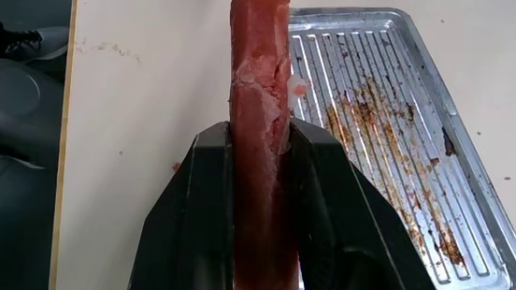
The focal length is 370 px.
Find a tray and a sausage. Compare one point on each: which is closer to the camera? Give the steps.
Tray: at (376, 92), depth ≈ 26.9 cm
Sausage: at (266, 259), depth ≈ 7.7 cm
Comparison: 7.7 < 26.9
Closer: sausage
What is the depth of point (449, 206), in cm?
23.4
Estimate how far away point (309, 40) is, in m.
0.285
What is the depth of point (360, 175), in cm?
7.1
